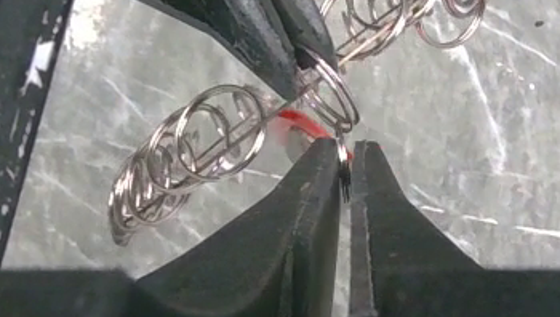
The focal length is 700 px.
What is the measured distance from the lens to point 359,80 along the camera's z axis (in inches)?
18.87

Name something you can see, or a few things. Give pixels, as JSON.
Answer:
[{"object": "red key", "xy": [295, 119]}]

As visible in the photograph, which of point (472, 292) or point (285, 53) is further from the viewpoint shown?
point (285, 53)

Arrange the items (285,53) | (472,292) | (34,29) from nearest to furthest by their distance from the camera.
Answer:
(472,292)
(285,53)
(34,29)

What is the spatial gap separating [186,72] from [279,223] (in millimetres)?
387

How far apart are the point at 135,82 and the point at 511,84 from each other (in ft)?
0.859

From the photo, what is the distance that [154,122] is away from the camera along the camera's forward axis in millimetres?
475

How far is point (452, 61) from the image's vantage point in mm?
482

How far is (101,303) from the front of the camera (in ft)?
0.115

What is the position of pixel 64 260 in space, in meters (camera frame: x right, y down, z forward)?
(-0.135, 0.063, 0.476)

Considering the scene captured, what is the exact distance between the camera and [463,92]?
0.483 meters

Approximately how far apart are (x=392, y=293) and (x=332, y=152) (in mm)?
100

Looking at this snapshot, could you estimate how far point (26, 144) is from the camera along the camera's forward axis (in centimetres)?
47.1

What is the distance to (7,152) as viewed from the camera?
0.470m

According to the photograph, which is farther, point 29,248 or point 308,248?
point 29,248

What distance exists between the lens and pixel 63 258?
0.476m

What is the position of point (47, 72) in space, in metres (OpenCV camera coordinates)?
(-0.149, -0.057, 0.469)

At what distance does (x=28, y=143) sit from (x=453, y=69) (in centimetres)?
28.8
